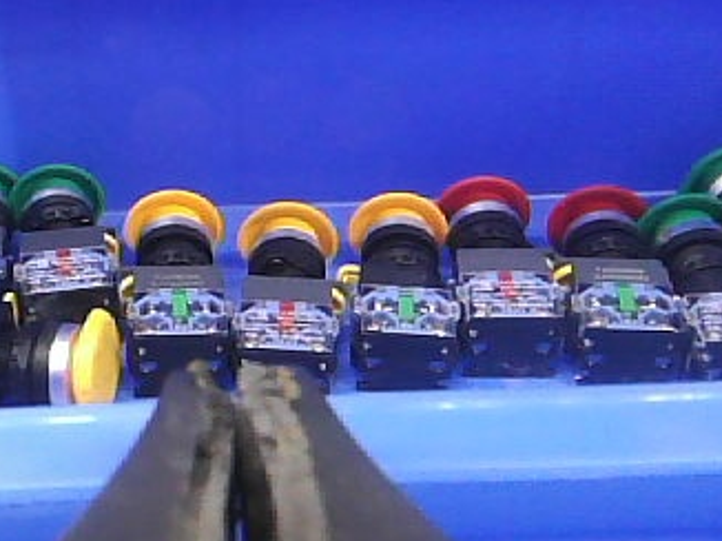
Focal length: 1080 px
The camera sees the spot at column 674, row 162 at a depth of 49.3 centimetres.
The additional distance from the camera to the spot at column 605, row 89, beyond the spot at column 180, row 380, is 35.3 centimetres.
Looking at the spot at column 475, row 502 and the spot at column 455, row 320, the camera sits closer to the spot at column 475, row 502.
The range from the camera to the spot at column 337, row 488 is 9.1 centimetres.
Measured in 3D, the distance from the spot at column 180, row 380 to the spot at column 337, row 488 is 3.0 centimetres.
